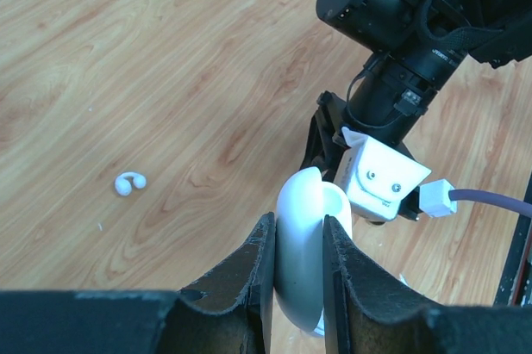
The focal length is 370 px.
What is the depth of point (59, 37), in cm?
40.1
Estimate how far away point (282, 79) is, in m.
0.476
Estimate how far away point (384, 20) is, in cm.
24.3
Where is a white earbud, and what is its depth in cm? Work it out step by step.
Pixel: (123, 188)
Opposite edges: (116, 188), (143, 175)
Size in the image = √((143 − 116)² + (188 − 175)²) = 30 px
True size ≈ 2.7 cm
Distance = focal length × true size ÷ size in the image = 370 × 2.7 ÷ 30 = 33.3 cm
